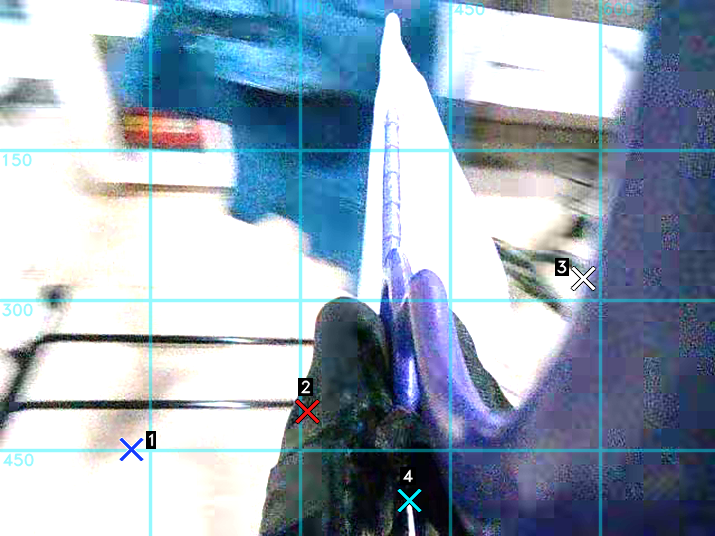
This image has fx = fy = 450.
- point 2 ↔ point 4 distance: 19 millimeters
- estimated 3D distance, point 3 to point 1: 931 millimeters
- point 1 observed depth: 805 millimeters
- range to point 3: 58 millimeters
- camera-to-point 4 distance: 64 millimeters
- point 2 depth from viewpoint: 67 millimeters
